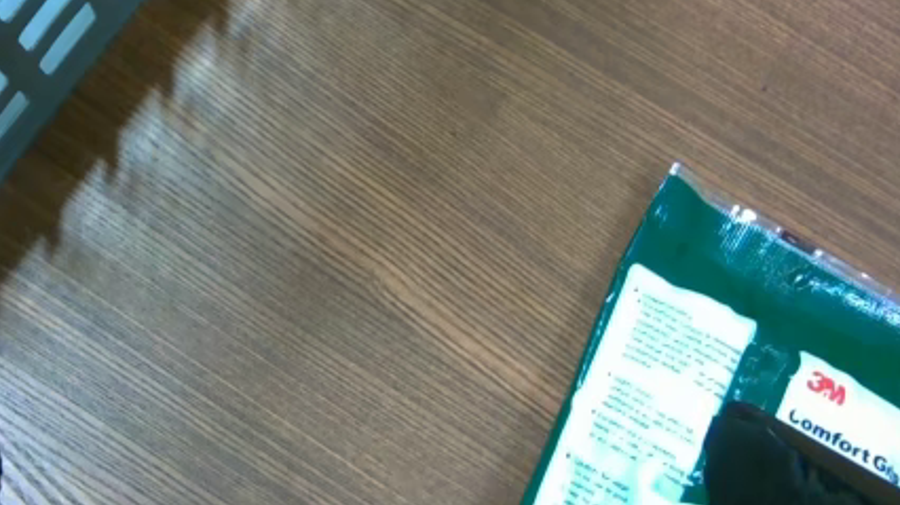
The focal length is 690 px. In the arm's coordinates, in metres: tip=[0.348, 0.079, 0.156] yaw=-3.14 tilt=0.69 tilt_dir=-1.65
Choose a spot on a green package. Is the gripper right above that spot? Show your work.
Green package: at (742, 318)
Going straight down, the gripper lands at: (322, 391)
Offset right in the image ≈ 0.161 m
Offset up in the image ≈ 0.029 m
Image right, in the arm's axes = (cos(yaw), sin(yaw)) = (cos(-3.14), sin(-3.14)) = (-1.000, -0.002)
Image up, in the arm's axes = (-sin(yaw), cos(yaw)) = (0.002, -1.000)
Move = offset right * image right + offset up * image up = 0.161 * (-1.000, -0.002) + 0.029 * (0.002, -1.000) = (-0.161, -0.029) m
Target = tip + move = (0.348, 0.079) + (-0.161, -0.029) = (0.187, 0.050) m
Distance to move = sqrt((-0.161)^2 + (-0.029)^2) = 0.164 m
Lined up (within 0.02 m)? 0.164 >= 0.02, so no
